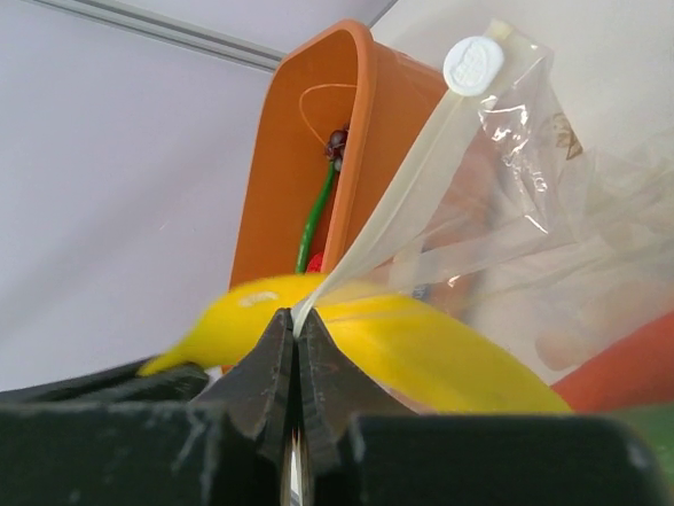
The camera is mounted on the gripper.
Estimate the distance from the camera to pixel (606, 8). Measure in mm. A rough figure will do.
383
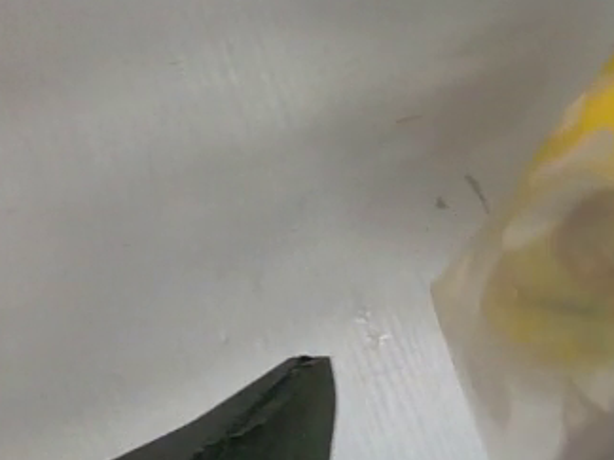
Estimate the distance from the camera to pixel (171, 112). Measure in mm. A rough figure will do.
306
